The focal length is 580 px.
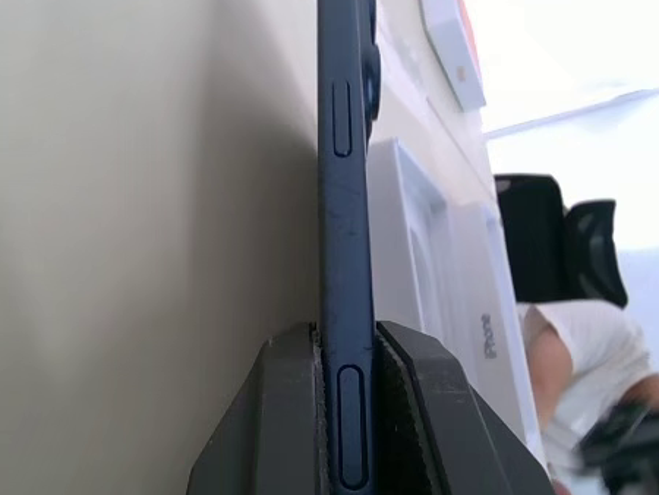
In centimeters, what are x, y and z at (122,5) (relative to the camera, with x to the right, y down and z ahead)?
(-3.9, -4.6, 10.9)

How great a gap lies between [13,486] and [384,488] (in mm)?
47

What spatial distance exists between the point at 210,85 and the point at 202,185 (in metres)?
0.026

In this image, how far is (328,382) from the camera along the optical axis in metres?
0.079

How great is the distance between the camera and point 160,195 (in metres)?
0.106

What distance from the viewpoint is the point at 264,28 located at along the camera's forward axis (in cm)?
16.9

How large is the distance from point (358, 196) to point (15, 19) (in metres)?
0.058

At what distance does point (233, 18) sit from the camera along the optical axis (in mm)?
152

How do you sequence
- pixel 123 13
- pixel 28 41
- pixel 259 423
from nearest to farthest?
pixel 259 423 → pixel 28 41 → pixel 123 13

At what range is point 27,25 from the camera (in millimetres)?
87

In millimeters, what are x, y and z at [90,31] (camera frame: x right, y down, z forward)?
(-41, -37, 99)

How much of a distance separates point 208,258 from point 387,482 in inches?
2.35

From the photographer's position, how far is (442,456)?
6.2 cm

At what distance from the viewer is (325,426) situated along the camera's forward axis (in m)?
0.076

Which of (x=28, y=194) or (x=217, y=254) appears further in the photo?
(x=217, y=254)

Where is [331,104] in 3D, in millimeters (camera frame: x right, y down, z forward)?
(0, -25, 104)

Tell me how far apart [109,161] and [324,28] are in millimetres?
47

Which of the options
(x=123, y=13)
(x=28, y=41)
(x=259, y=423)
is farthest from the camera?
(x=123, y=13)

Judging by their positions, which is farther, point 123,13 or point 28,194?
point 123,13

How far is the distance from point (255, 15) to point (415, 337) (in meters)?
0.117

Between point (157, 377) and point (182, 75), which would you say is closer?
point (157, 377)

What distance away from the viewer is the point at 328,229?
9.1cm

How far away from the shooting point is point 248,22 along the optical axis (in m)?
0.160
